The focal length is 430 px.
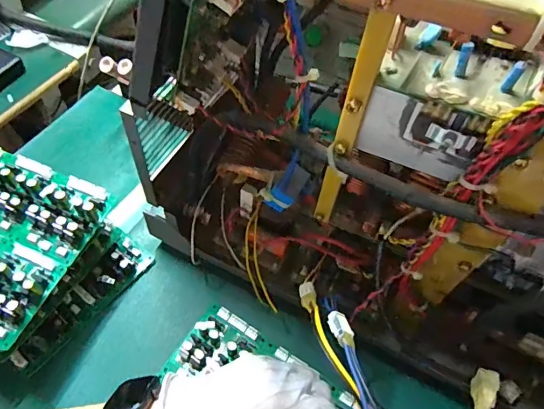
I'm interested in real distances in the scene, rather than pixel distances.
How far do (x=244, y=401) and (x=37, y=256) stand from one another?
0.233m

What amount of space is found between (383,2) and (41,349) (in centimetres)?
40.8

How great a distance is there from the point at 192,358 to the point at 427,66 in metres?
0.302

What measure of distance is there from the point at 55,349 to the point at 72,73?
495 mm

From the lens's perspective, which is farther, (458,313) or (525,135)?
(458,313)

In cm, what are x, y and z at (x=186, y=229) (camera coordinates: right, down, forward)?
(-8.7, 2.6, 41.6)

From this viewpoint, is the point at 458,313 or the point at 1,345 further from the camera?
the point at 458,313

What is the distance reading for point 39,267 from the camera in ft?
1.203

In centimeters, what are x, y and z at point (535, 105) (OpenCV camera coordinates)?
(12.1, -4.5, 22.7)

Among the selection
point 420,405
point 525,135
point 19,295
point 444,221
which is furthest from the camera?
point 420,405

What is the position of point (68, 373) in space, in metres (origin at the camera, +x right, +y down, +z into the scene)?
(-0.204, 0.168, 0.392)

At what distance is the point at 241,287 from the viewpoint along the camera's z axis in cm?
45.9

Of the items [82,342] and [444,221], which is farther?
[82,342]

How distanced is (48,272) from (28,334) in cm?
7.9

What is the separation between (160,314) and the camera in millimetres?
433

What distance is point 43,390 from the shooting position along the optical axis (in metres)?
0.384

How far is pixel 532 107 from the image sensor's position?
22.8 cm

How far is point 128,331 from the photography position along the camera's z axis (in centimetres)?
41.9

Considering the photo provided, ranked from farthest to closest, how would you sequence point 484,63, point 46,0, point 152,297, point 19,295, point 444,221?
point 46,0 > point 152,297 > point 19,295 > point 444,221 > point 484,63

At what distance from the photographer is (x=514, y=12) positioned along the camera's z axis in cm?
20.7

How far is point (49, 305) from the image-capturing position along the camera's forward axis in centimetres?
39.9

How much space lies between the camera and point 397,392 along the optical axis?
1.323 feet

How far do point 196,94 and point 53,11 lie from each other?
0.703 m
